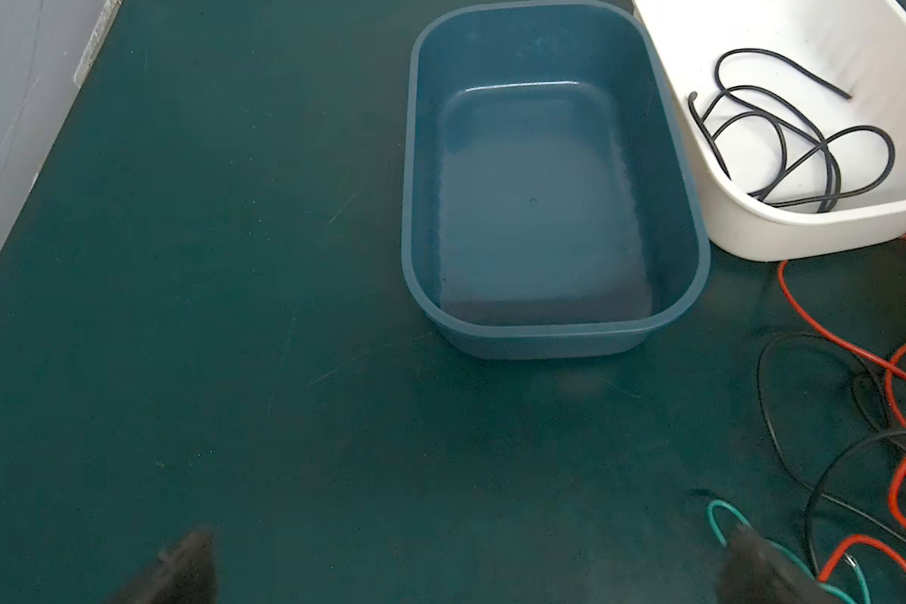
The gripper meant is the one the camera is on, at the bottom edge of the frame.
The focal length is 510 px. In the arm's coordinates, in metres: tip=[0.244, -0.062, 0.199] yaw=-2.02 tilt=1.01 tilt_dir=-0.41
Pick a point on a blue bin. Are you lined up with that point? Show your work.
Blue bin: at (556, 251)
Spot straight below the gripper: (478, 587)
Error right in the image ≈ 0.057 m
Error up in the image ≈ 0.181 m
Image right, in the arm's axes = (cos(yaw), sin(yaw)) = (cos(-2.02), sin(-2.02)) = (-0.434, -0.901)
Image up, in the arm's axes = (-sin(yaw), cos(yaw)) = (0.901, -0.434)
Move = error right · image right + error up · image up = 0.057 · (-0.434, -0.901) + 0.181 · (0.901, -0.434) = (0.138, -0.130) m
Goal = tip + move = (0.244, -0.062) + (0.138, -0.130) = (0.382, -0.192) m
Length of the move = √(0.138² + (-0.130)²) = 0.190 m
Lined up (within 0.02 m)? 0.190 ≥ 0.02, so no
